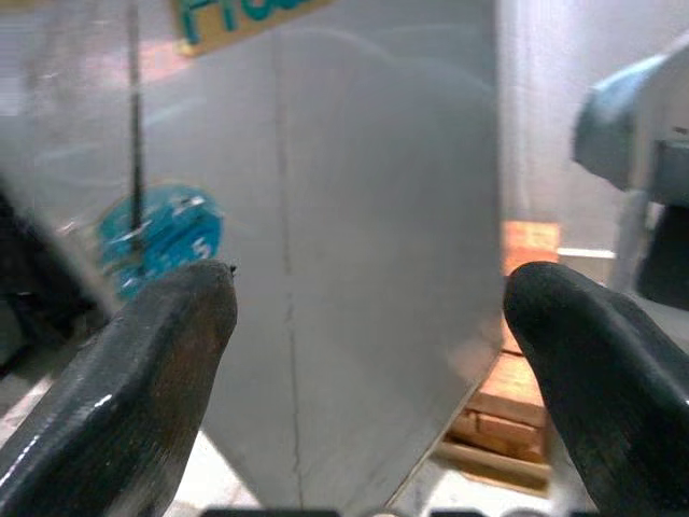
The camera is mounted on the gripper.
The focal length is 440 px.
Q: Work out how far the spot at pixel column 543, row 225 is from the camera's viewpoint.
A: approximately 92.5 cm
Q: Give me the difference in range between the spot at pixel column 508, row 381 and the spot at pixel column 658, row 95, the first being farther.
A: approximately 32.9 cm
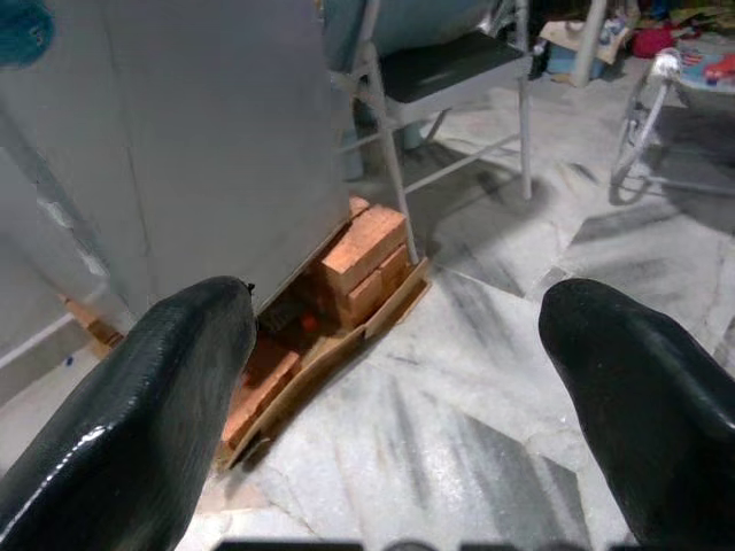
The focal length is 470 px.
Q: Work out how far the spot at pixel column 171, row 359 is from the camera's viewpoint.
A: approximately 6.6 cm
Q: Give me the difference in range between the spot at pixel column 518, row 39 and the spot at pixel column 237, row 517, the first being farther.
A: approximately 26.9 cm
